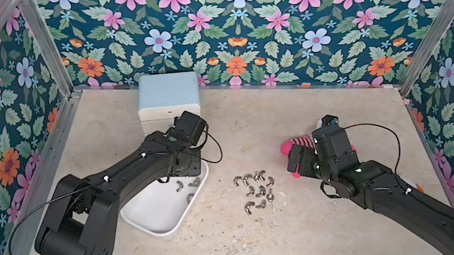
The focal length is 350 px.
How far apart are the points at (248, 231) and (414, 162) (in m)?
0.549
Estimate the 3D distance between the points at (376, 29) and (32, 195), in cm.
114.6
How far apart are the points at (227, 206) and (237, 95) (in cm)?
41.5
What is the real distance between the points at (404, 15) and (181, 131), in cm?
77.6
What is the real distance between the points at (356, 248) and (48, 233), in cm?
71.9
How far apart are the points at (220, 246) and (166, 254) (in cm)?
13.5
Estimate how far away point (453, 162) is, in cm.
101.5
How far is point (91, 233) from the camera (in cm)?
47.8
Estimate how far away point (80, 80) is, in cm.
124.5
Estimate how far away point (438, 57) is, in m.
1.085
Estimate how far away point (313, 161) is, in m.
0.785
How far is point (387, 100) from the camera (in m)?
1.203
